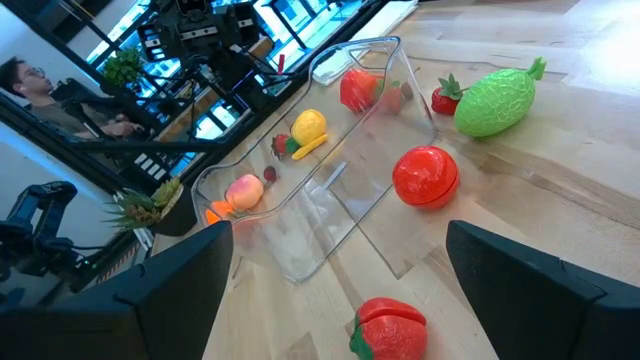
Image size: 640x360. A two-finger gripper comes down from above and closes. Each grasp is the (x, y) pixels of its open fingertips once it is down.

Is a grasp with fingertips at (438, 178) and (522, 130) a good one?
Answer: No

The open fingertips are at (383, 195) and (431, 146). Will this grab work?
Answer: No

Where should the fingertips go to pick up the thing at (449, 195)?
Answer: [[395, 210], [471, 163]]

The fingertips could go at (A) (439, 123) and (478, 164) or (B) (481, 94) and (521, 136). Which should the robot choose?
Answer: B

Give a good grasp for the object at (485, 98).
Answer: [[449, 121], [549, 114]]

